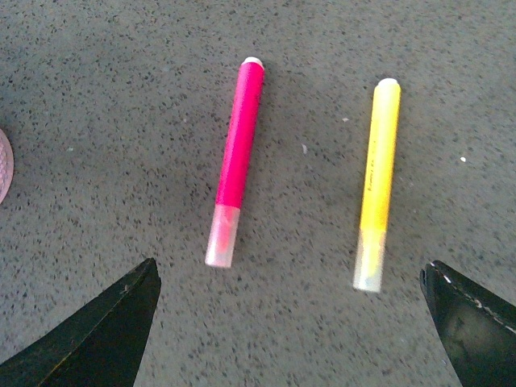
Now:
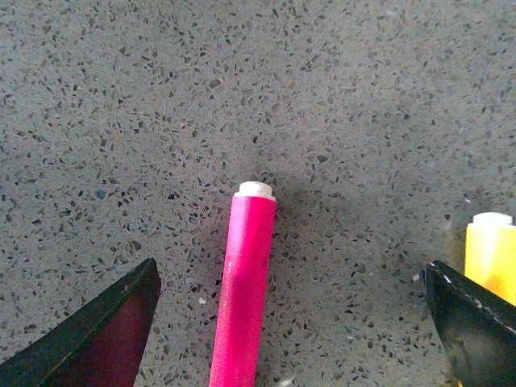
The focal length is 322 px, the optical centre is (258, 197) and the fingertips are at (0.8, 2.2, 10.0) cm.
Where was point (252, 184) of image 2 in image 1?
[253, 58]
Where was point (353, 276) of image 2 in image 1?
[308, 117]
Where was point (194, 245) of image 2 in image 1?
[217, 97]
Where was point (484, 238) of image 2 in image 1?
[382, 94]
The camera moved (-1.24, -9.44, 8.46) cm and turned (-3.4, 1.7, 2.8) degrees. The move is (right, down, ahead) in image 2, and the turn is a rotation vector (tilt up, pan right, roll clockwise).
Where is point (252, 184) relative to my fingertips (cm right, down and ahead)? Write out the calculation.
In image 1: (253, 58)
Lens distortion: small
Corrected for the turn = (253, 58) rotated by (3.4, -1.7, -2.8) degrees = (236, 35)
Shift in y = 35 − 184 = -149 px
Pixels from centre = 35 − 197 = -162 px
Depth = (focal length × move down − pixels from centre × move ahead) ÷ shift = (322 × (-9.44) − (-162) × 8.46) ÷ (-149) = (-3039.68 − (-1370.52)) ÷ (-149) = -1669.16 ÷ (-149) = 11.2 cm
Right of the camera = (x − centre x) × depth ÷ focal length = (252 − 258) × 11.2 ÷ 322 = -0.2 cm
Down from the camera = (y − centre y) × depth ÷ focal length = (184 − 197) × 11.2 ÷ 322 = -0.5 cm
From the fingertips = (right, down, depth) − fingertips = (-0.2, -0.5, 11.2) − (0.8, 2.2, 10.0) = (-1.0, -2.7, 1.2) cm
Between the fingers? no
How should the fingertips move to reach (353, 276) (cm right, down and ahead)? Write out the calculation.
In image 1: (308, 117)
Lens distortion: small
Corrected for the turn = (308, 117) rotated by (3.4, -1.7, -2.8) degrees = (295, 95)
Shift in y = 95 − 276 = -181 px
Pixels from centre = 95 − 197 = -102 px
Depth = (focal length × move down − pixels from centre × move ahead) ÷ shift = (322 × (-9.44) − (-102) × 8.46) ÷ (-181) = (-3039.68 − (-862.92)) ÷ (-181) = -2176.76 ÷ (-181) = 12.0 cm
Right of the camera = (x − centre x) × depth ÷ focal length = (353 − 258) × 12.0 ÷ 322 = 3.5 cm
Down from the camera = (y − centre y) × depth ÷ focal length = (276 − 197) × 12.0 ÷ 322 = 2.9 cm
From the fingertips = (right, down, depth) − fingertips = (3.5, 2.9, 12.0) − (0.8, 2.2, 10.0) = (2.7, 0.7, 2.0) cm
Between the fingers? maybe
